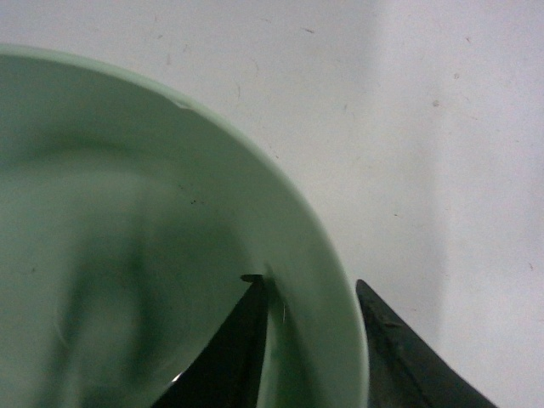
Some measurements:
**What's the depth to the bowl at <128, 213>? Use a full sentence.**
The bowl at <128, 213> lies at roughly 97 mm from the camera.

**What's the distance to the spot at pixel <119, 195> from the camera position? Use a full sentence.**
Measured from the camera, the spot at pixel <119, 195> is 96 mm away.

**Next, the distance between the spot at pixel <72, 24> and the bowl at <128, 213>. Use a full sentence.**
The distance from the spot at pixel <72, 24> to the bowl at <128, 213> is 61 mm.

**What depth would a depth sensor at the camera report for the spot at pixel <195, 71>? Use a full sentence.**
Measured from the camera, the spot at pixel <195, 71> is 104 mm away.

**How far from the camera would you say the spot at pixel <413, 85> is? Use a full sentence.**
The distance from the camera to the spot at pixel <413, 85> comes out to 111 mm.

